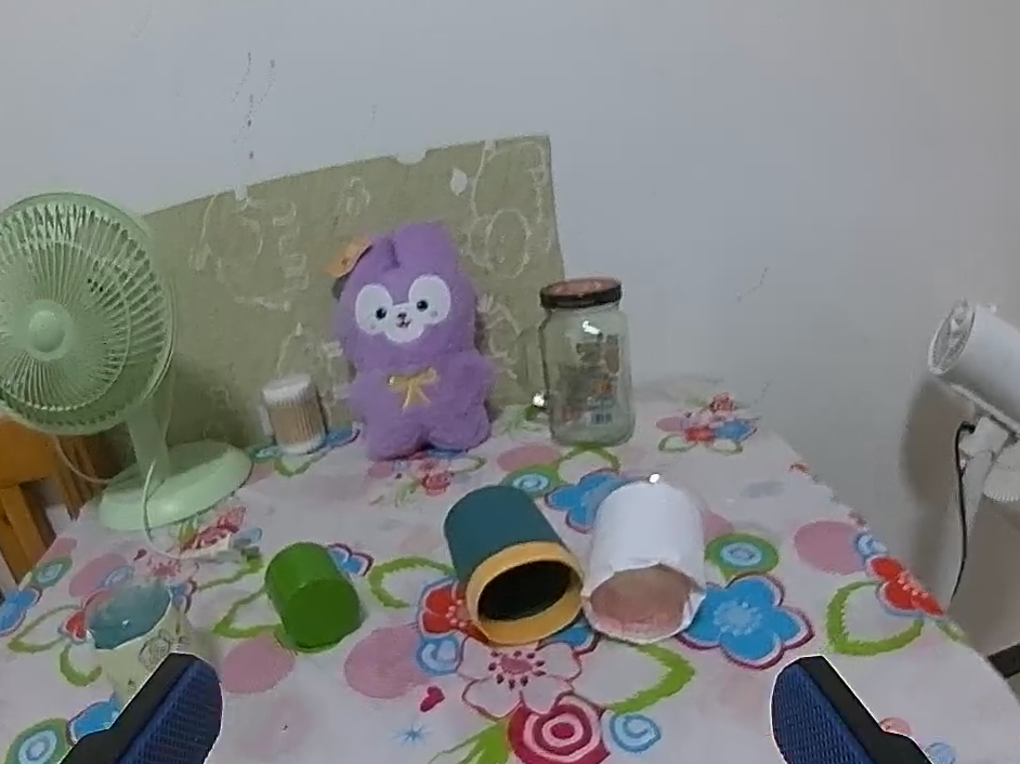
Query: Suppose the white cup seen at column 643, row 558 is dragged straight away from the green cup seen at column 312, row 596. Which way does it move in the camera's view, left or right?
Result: right
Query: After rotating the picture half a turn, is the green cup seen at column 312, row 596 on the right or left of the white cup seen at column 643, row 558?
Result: right
